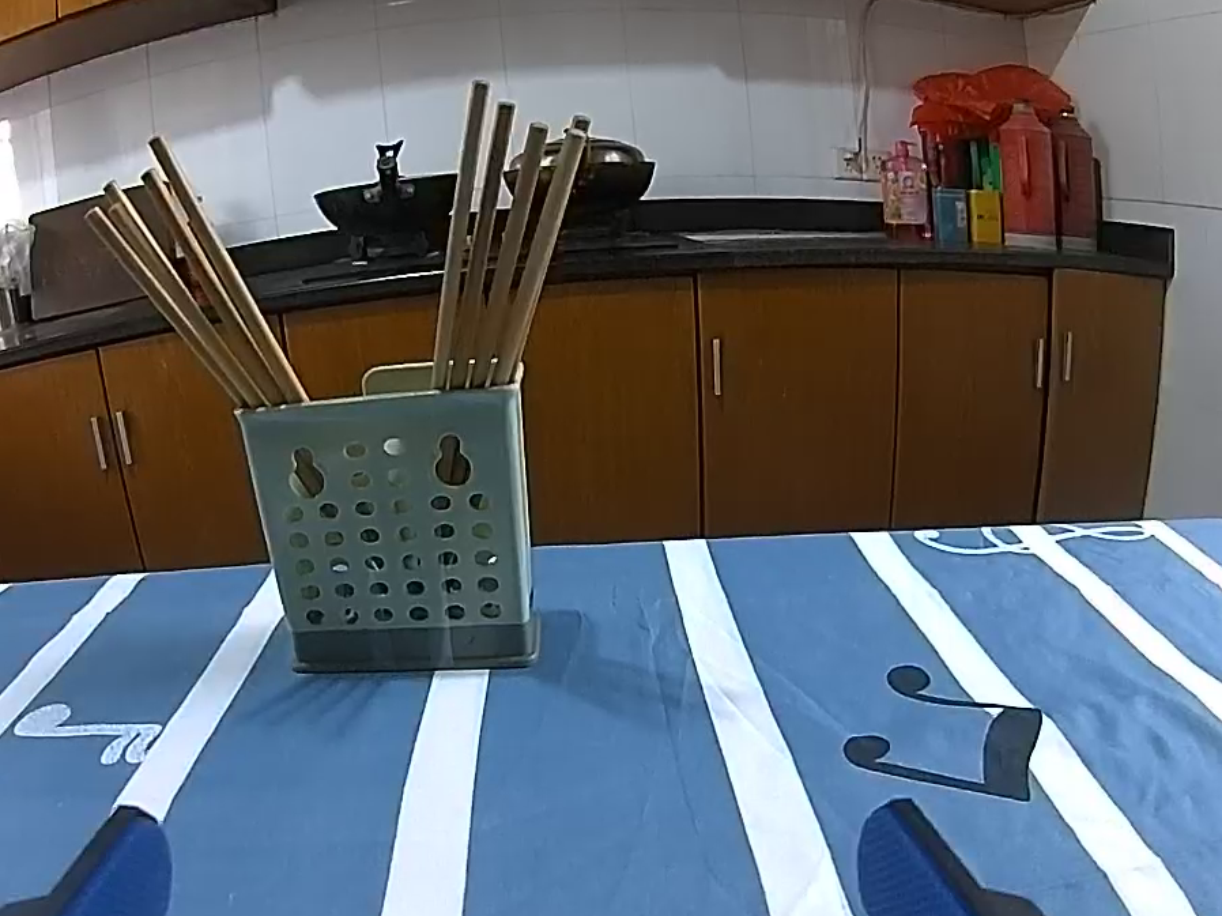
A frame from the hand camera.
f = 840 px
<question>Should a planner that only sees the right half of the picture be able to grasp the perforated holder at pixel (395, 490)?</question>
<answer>no</answer>
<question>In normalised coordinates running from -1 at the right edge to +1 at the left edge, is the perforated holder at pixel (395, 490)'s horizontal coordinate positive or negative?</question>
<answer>positive</answer>
